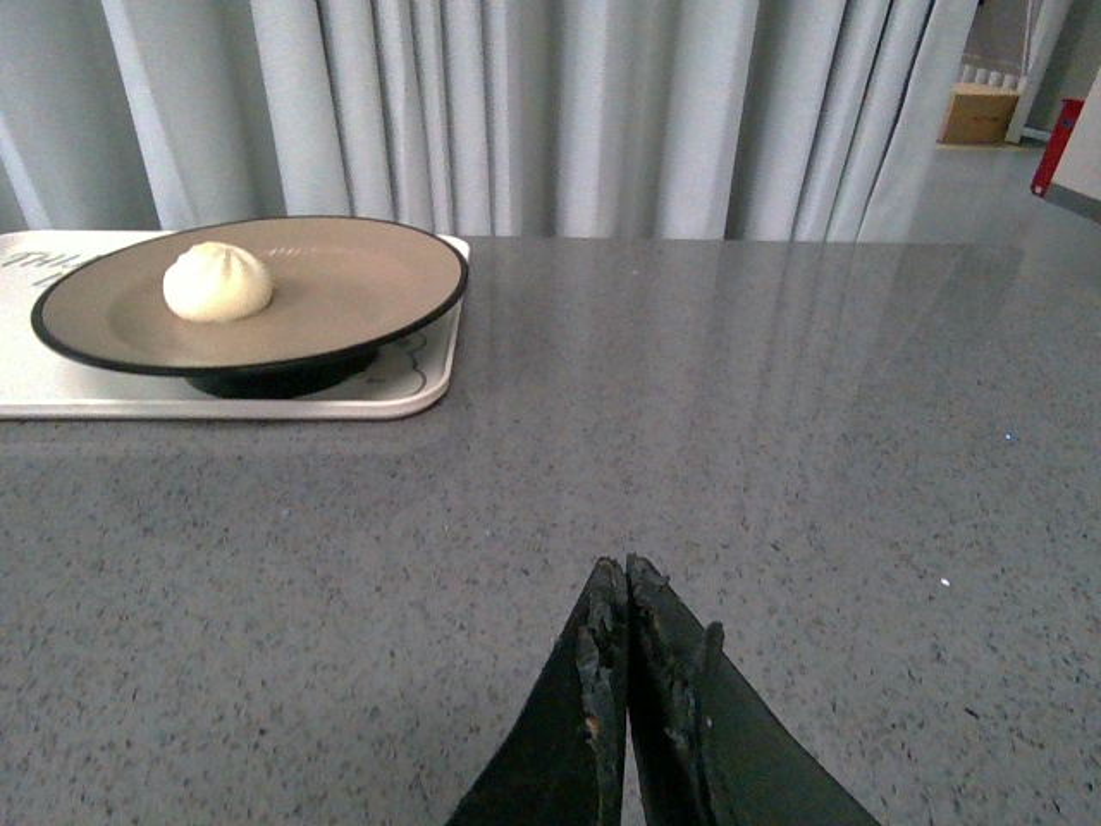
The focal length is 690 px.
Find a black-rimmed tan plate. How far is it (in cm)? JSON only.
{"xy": [343, 284], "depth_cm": 45.3}
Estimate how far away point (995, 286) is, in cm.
54.7
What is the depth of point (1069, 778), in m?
0.203
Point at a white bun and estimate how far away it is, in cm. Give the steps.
Pixel: (219, 281)
Opposite edges: (218, 241), (218, 322)
Span in pixels = 322 - 241 = 81 px
Real span: about 4.9 cm
Depth = focal length * real span / span in pixels = 690 * 4.9 / 81 = 41.7 cm
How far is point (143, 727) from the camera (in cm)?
21.0
